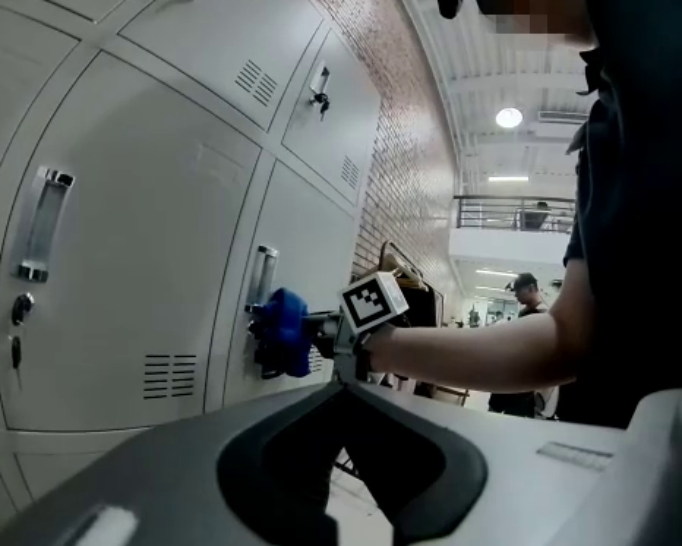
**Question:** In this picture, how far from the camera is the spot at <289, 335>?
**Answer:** Roughly 0.311 m.

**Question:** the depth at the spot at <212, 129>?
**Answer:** Roughly 0.243 m.

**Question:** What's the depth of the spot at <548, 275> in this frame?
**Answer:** Roughly 3.289 m.

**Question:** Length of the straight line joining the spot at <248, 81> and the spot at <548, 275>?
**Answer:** Roughly 5.087 m.

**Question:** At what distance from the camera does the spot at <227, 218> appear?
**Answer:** Roughly 0.282 m.

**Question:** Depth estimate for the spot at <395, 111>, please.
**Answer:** Roughly 1.722 m.

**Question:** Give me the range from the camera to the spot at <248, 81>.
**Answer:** Roughly 0.267 m.

